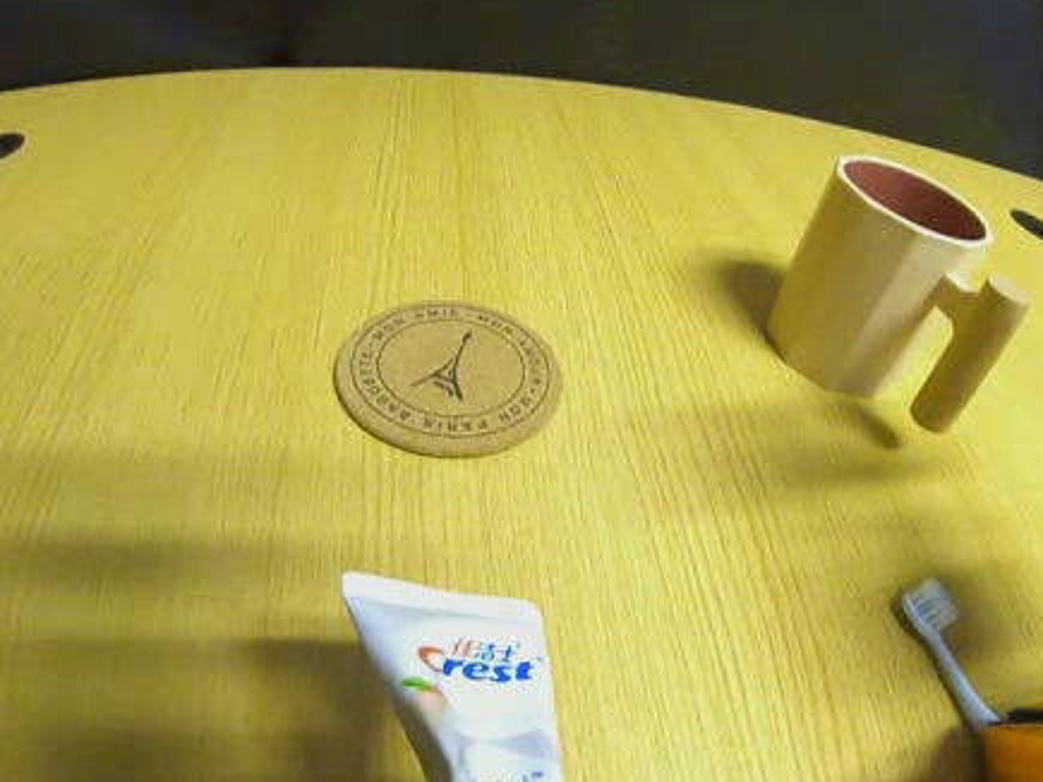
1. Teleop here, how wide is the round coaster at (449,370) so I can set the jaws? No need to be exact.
9 cm
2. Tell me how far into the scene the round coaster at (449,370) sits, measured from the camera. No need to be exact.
31 cm
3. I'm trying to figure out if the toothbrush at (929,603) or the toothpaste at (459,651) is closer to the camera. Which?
the toothpaste
